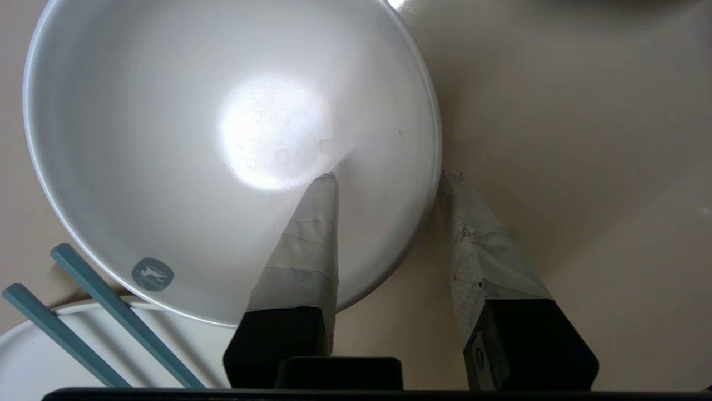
By my estimate, the spot at pixel <682, 158> is 190 millimetres from the camera.
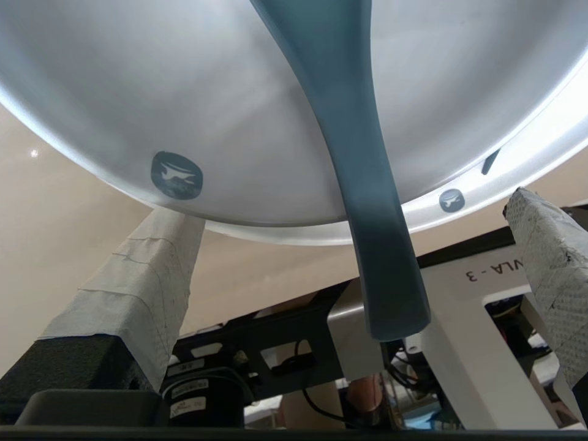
By my estimate, the spot at pixel <282, 253> is 249 millimetres from the camera.
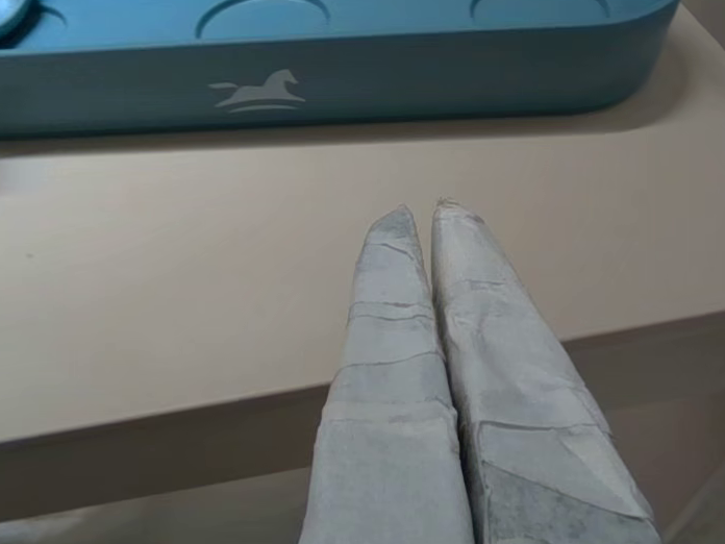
By my estimate, the spot at pixel <330, 331> is 254 millimetres from the camera.
